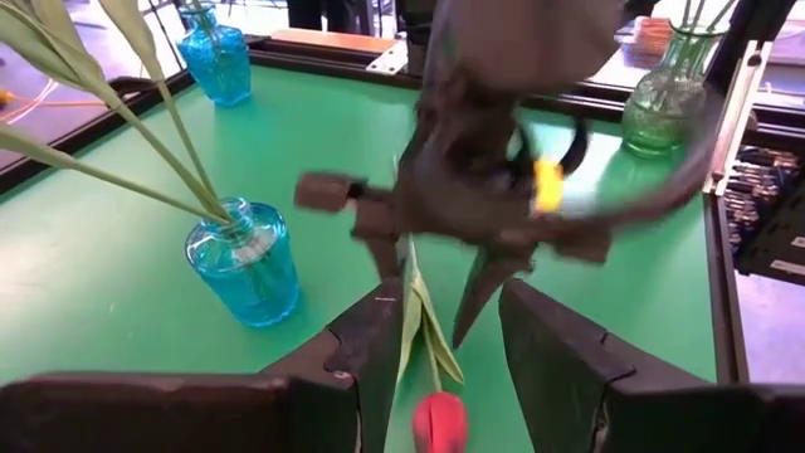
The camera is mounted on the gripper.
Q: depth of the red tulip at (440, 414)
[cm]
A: The red tulip at (440, 414) sits about 22.2cm away.
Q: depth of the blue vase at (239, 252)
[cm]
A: The blue vase at (239, 252) sits about 27.7cm away.
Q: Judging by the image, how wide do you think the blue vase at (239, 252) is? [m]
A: Around 0.065m across.
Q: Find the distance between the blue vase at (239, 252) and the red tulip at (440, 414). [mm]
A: I'd say 167mm.
